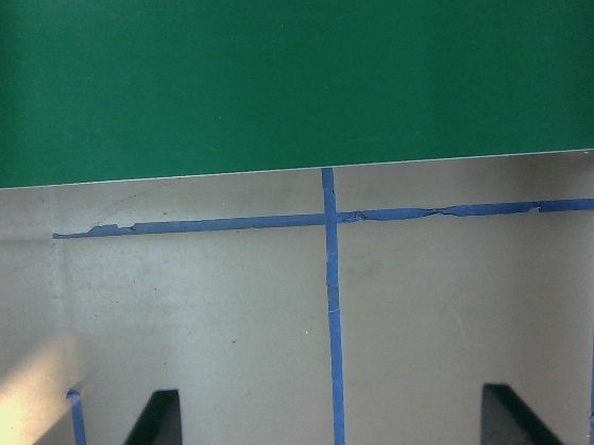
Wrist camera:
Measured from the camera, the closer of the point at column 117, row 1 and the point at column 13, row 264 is the point at column 117, row 1.
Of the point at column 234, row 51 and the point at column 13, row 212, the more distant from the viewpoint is the point at column 13, row 212.
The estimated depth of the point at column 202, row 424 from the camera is 466 millimetres.
